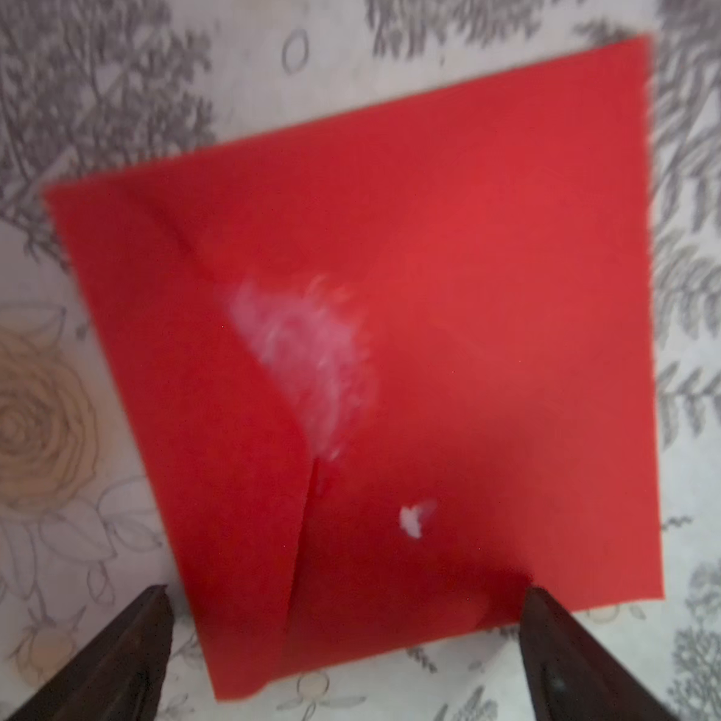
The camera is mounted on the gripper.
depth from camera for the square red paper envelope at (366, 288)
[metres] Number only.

0.079

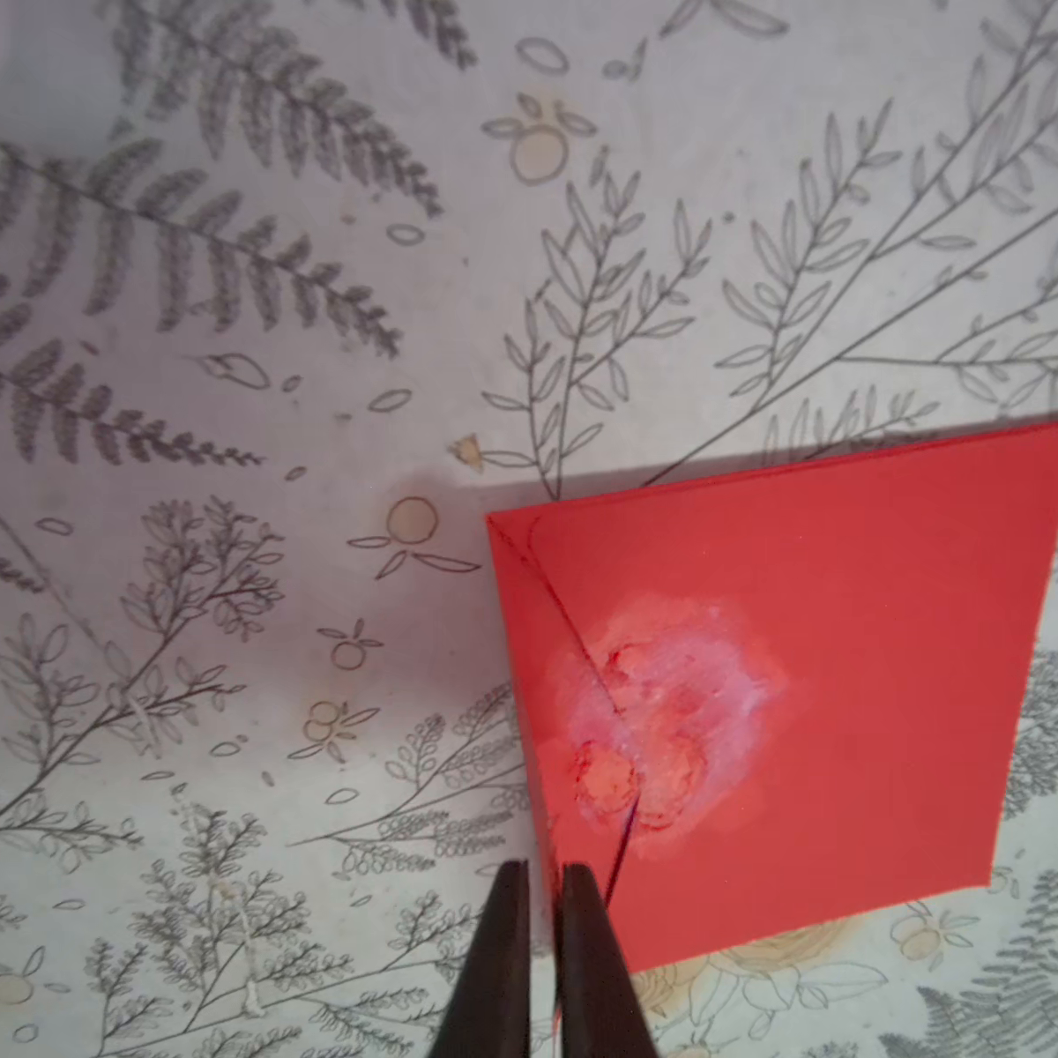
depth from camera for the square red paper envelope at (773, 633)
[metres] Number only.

0.113

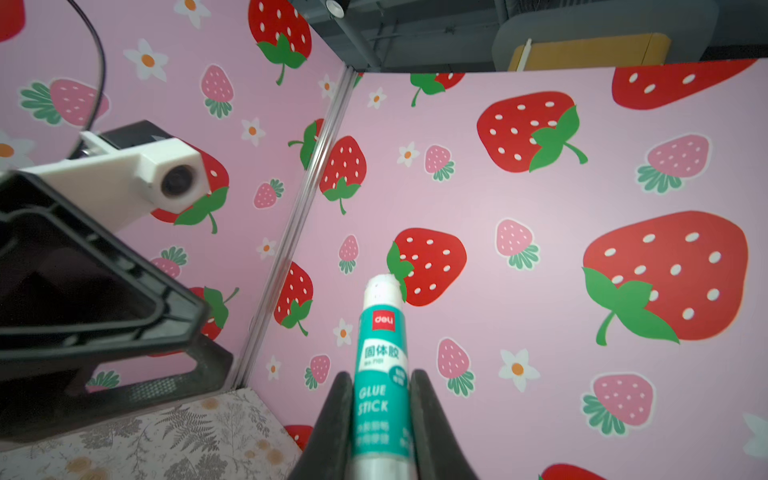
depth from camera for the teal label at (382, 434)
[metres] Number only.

0.071

